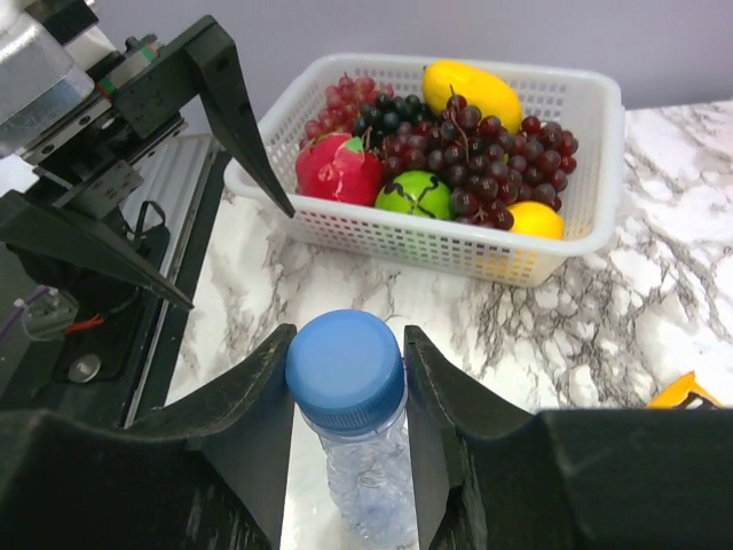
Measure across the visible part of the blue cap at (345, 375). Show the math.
Physical span ≈ 3.5 cm
Edge pixels: (345, 309), (345, 434)
Span in pixels = 434 - 309 = 125 px
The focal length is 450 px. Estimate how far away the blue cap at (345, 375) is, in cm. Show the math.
Distance from the camera = focal length * physical span / span in pixels = 450 * 3.5 / 125 = 12.6 cm
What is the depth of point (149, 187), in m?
0.60
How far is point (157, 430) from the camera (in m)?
0.07
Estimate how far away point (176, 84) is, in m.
0.22
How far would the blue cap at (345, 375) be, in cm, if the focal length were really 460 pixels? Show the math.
Distance from the camera = focal length * physical span / span in pixels = 460 * 3.5 / 125 = 12.9 cm
